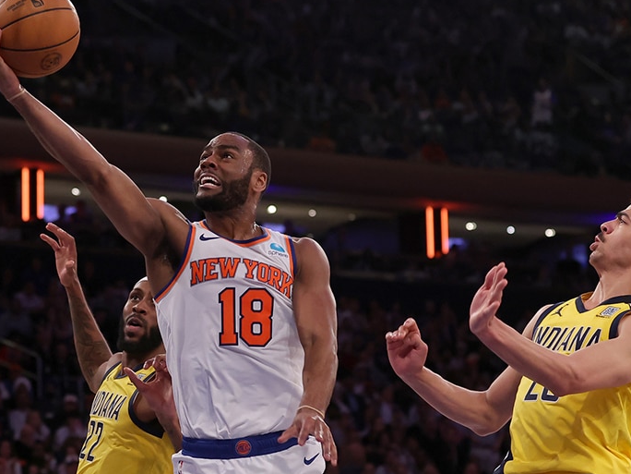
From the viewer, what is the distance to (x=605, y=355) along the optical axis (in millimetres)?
4195

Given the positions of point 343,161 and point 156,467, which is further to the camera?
point 343,161

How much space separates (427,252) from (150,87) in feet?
18.8

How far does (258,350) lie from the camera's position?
15.1 ft

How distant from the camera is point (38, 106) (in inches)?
169

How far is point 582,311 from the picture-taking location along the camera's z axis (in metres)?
4.63

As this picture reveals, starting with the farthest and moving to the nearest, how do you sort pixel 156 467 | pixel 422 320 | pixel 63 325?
pixel 422 320 > pixel 63 325 > pixel 156 467

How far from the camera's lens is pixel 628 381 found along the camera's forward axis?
4.24m

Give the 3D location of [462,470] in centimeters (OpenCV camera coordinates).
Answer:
(172, 273, 1548)

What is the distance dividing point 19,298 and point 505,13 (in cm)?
1138

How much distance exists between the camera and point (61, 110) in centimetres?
1724

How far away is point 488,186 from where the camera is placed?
20.5 meters

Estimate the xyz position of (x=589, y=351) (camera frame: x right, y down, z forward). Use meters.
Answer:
(0.86, 0.36, 4.18)

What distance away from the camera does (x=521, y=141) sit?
66.7ft

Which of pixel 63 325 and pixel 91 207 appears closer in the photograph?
pixel 63 325

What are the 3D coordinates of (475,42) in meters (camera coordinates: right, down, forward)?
(2.75, -3.34, 22.80)

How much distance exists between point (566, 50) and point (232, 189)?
63.2 ft

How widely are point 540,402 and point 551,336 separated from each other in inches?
10.2

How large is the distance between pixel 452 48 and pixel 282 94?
459cm

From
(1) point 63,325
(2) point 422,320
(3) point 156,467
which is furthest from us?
(2) point 422,320

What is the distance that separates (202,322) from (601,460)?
56.2 inches

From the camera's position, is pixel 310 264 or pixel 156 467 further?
pixel 156 467

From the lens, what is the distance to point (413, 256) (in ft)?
68.1
